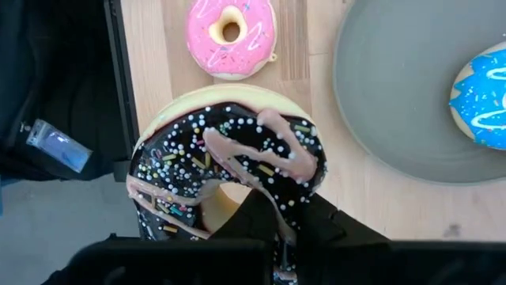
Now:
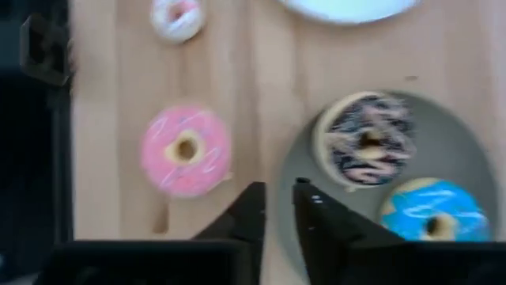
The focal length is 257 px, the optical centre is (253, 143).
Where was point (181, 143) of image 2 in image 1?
[225, 24]
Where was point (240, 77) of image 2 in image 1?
out of view
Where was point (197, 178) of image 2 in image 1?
[241, 57]
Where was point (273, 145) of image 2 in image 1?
[322, 23]
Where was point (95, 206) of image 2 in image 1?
[150, 94]
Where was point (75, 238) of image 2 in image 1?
[137, 123]
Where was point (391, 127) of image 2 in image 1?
out of view
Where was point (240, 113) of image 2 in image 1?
out of view
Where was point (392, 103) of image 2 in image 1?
out of view
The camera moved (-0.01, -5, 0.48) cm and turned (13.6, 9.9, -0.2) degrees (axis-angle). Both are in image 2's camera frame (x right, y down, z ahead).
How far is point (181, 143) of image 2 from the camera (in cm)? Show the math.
Same point in image 1: (225, 24)
Lens distortion: small
Without the rotation = (225, 24) rotated by (-13.6, -9.9, 0.2) degrees = (183, 89)
Disparity in y = 89 - 143 = -54 px
Pixels from centre = 89 - 143 = -54 px
Depth = (focal length * move down - pixels from centre * move ahead) / disparity = (257 * (-5) - (-54) * 0.48) / (-54) = (-1285 - (-25.92)) / (-54) = -1259.08 / (-54) = 23.3 cm
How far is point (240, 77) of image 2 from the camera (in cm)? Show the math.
Same point in image 1: out of view, so can't triangulate
Estimated depth ~ 24.8 cm
